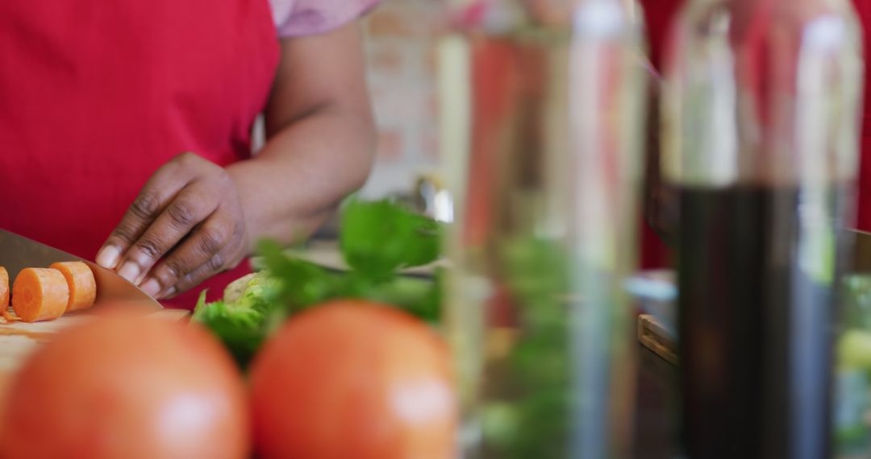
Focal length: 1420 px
Operator: Please tell me the depth of the leafy green vegetable @ column 318, row 284 as seen from the camera.
A. 69.6 cm
B. 103.8 cm
Robot: B
